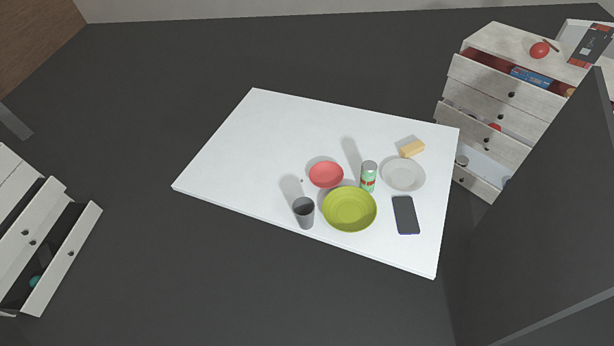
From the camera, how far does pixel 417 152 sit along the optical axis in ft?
3.883

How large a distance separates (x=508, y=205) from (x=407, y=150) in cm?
54.6

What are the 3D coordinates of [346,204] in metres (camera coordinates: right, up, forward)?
(0.139, -0.112, 1.064)

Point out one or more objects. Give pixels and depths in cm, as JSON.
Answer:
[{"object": "phone", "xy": [406, 215], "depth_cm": 101.3}, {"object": "cup", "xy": [304, 209], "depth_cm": 102.0}, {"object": "bowl", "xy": [326, 174], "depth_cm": 115.5}, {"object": "block", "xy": [412, 149], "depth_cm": 115.9}]

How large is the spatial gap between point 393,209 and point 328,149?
36.3cm

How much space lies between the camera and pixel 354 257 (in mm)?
1718

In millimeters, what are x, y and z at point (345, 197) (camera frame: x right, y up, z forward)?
(135, -87, 1076)

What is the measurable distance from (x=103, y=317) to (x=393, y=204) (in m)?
1.646

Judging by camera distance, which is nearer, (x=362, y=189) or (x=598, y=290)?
(x=598, y=290)

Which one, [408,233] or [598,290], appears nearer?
[598,290]

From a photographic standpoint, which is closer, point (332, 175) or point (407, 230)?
point (407, 230)

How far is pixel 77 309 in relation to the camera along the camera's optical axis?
5.450 feet

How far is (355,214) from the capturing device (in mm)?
1037

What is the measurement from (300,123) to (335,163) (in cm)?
30.6

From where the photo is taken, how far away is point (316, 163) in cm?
115.9

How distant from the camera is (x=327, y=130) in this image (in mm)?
1313

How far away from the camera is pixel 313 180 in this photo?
3.714 ft

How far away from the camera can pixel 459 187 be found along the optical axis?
76.74 inches
